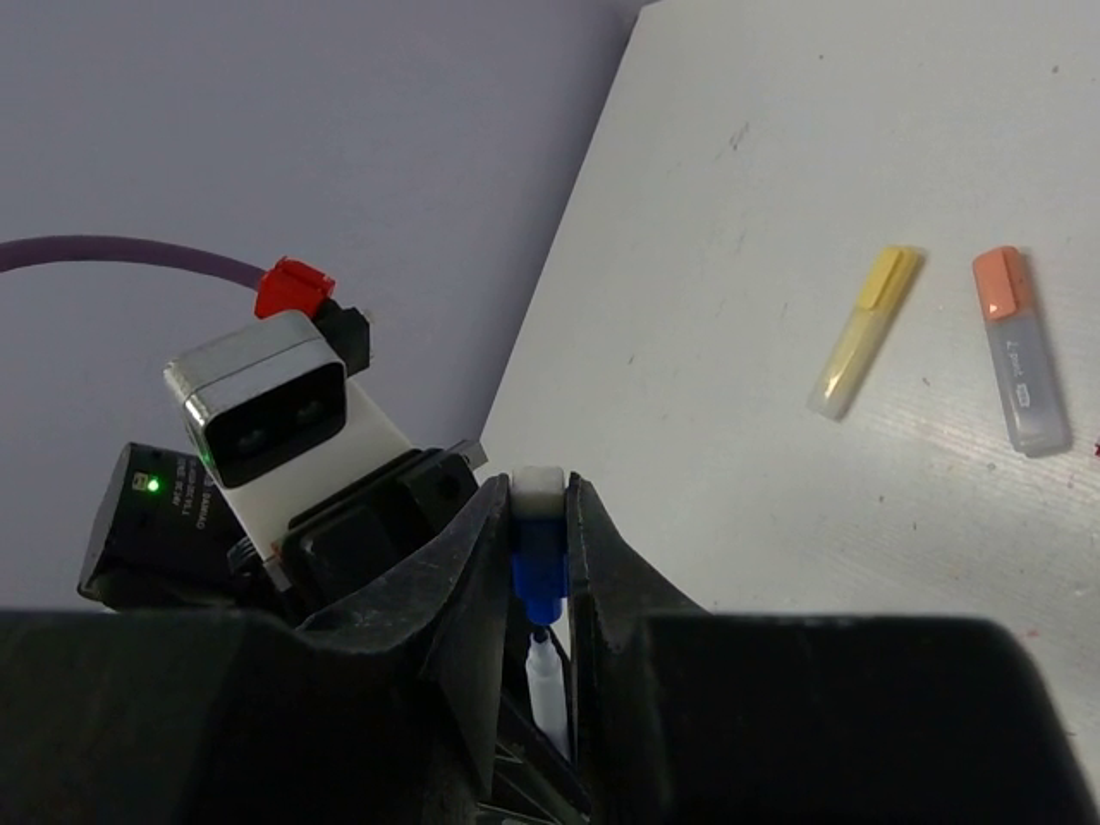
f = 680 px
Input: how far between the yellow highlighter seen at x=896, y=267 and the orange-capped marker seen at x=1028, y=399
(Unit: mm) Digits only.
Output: 118
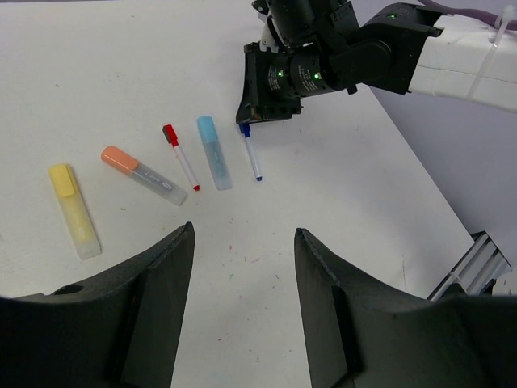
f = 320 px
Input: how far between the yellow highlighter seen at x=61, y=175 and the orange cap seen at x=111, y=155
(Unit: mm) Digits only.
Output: 62
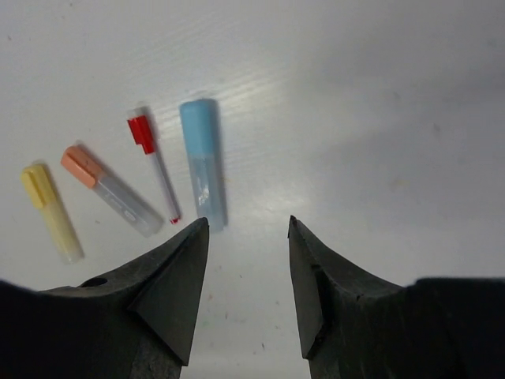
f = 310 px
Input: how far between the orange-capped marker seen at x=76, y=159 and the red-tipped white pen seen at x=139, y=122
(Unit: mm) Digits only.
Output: 84
